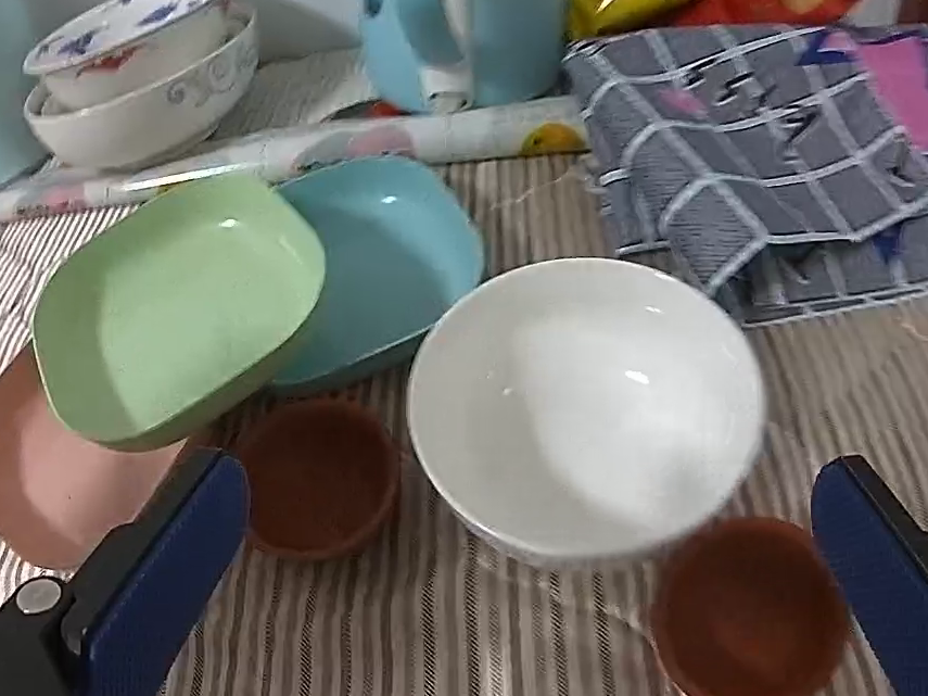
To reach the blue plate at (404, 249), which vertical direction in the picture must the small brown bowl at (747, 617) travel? up
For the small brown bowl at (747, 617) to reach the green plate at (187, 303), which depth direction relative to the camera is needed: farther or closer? farther
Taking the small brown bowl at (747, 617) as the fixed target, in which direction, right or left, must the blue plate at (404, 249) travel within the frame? right
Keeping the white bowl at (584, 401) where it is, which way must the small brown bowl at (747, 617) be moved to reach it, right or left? left
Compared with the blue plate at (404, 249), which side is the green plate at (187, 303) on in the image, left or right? left
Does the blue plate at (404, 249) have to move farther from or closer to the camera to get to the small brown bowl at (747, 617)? closer
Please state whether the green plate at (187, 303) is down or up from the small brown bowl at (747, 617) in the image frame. up
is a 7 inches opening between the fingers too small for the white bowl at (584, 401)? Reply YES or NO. NO
